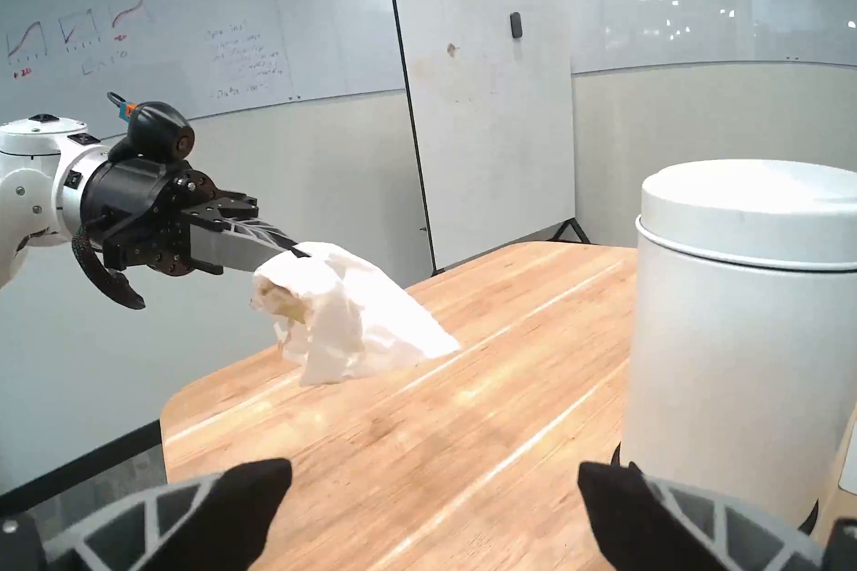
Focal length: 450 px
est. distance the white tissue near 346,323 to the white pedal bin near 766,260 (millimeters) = 243
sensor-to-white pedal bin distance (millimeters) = 215
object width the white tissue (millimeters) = 94
